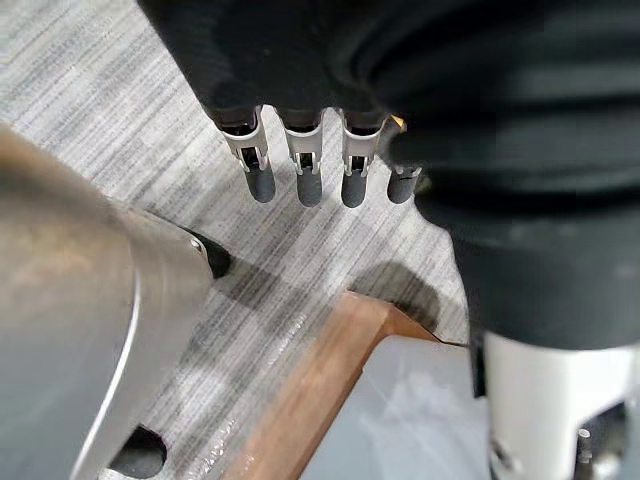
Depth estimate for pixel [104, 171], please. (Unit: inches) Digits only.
18
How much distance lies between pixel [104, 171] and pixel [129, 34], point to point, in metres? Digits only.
0.22
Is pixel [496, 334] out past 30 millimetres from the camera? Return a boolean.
true
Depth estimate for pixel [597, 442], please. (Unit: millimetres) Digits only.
61
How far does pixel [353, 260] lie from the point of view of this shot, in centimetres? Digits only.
57
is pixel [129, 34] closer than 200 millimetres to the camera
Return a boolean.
false
